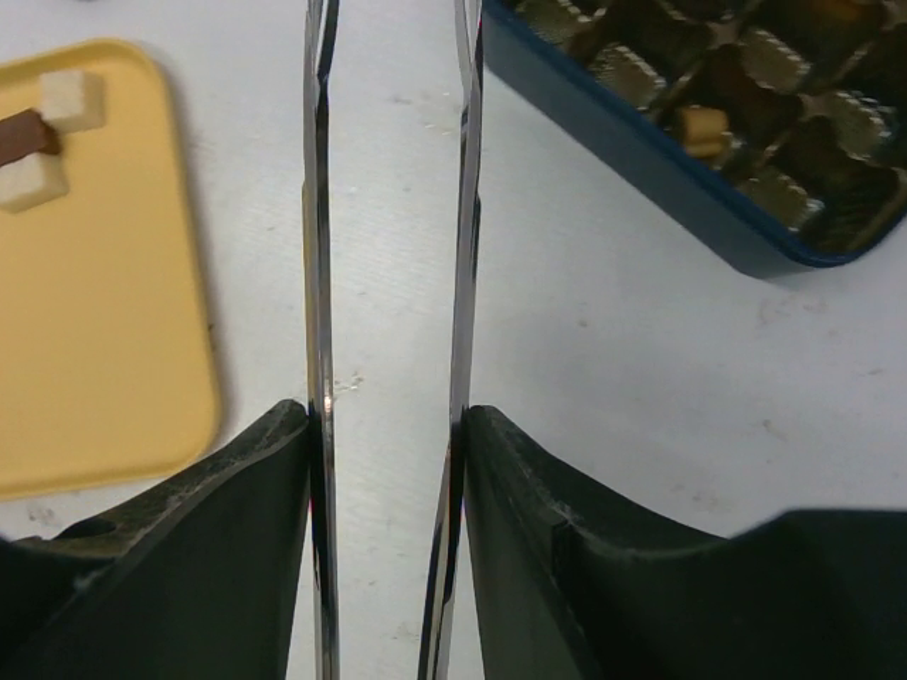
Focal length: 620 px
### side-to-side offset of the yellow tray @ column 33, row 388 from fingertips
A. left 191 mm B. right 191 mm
A. left 191 mm

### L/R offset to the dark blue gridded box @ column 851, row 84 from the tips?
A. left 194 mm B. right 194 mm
B. right 194 mm

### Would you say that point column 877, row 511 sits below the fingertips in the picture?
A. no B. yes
B. yes

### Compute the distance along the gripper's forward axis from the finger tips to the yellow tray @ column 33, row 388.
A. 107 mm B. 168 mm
A. 107 mm

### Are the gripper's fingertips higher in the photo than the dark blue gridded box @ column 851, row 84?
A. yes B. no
B. no

